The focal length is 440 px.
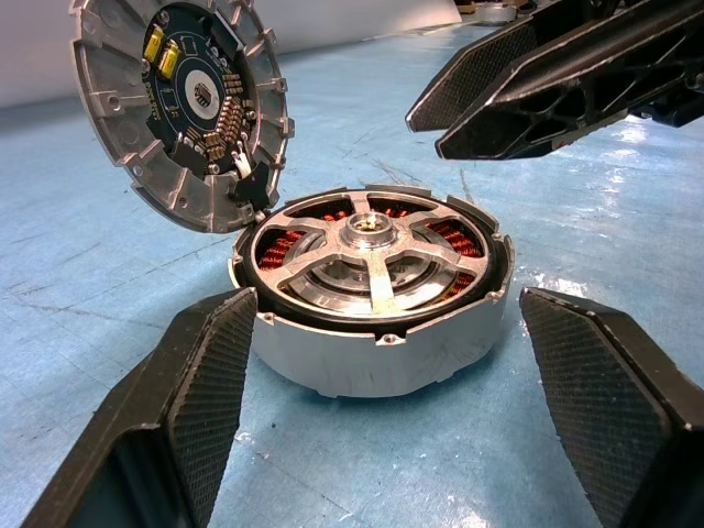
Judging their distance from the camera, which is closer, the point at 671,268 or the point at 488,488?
the point at 488,488

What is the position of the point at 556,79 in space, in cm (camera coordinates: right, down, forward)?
(4.9, -4.4, 10.2)

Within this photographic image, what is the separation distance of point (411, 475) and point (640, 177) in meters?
0.25

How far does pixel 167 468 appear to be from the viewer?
0.06m

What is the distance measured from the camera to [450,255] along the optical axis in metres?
0.14

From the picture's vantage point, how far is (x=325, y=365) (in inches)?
4.53

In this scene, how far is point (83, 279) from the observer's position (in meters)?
0.20

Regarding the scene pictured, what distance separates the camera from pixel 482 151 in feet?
0.39

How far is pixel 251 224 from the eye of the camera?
6.35 inches

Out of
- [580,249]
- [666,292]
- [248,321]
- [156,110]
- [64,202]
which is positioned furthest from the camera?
[64,202]

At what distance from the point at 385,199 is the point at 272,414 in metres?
0.09

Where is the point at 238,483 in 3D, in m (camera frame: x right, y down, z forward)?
(-0.029, 0.057, 0.112)

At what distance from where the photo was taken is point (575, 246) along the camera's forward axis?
20.2 cm

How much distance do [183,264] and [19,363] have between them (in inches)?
2.91

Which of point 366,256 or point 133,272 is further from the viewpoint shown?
point 133,272

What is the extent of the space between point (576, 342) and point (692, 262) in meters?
0.15

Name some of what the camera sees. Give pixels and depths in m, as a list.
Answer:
- spoked rotor (369,270): 0.135 m
- motor housing (385,347): 0.108 m

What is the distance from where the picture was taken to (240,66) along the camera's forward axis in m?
0.16
